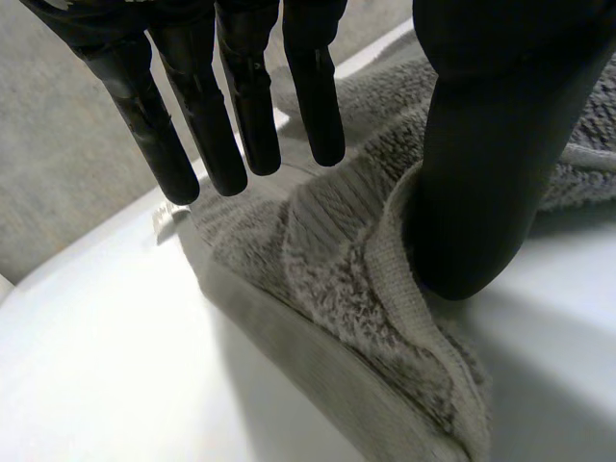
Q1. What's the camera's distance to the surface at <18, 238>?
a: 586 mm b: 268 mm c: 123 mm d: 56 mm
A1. a

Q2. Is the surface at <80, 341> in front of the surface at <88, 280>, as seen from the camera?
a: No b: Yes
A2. b

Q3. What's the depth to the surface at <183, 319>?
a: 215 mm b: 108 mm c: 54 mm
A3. a

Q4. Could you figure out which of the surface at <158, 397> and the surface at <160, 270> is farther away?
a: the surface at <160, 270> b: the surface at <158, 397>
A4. a

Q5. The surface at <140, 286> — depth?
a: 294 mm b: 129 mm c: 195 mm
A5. a

